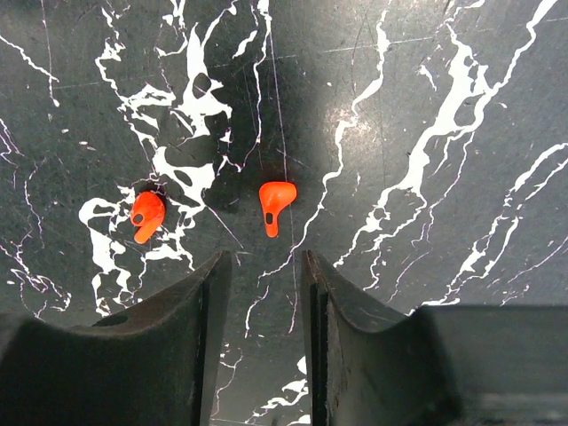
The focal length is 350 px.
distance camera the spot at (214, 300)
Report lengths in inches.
~4.0 inches.
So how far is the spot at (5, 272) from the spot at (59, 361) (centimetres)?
~20.6 centimetres.
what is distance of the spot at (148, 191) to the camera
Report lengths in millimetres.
~161 millimetres.
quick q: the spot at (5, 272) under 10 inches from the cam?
Yes.
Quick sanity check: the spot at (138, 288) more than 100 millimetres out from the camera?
Yes.
